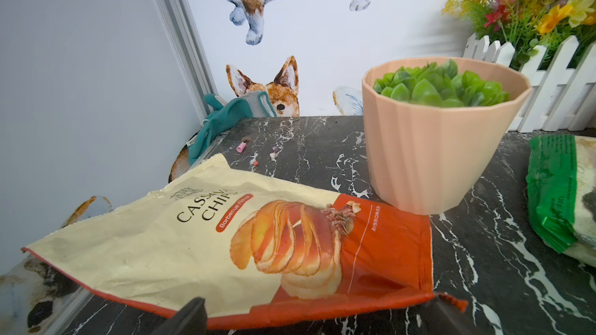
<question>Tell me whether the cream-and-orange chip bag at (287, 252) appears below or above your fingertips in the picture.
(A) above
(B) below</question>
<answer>A</answer>
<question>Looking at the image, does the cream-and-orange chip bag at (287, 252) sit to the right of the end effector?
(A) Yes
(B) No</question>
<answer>B</answer>
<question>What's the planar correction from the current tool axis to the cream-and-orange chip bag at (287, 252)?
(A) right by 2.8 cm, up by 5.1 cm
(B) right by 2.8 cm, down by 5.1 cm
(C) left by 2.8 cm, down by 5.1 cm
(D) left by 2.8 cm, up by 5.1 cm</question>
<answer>C</answer>
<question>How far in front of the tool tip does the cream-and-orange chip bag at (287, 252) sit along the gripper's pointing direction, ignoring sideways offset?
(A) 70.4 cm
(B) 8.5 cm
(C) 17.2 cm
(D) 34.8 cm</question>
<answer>B</answer>
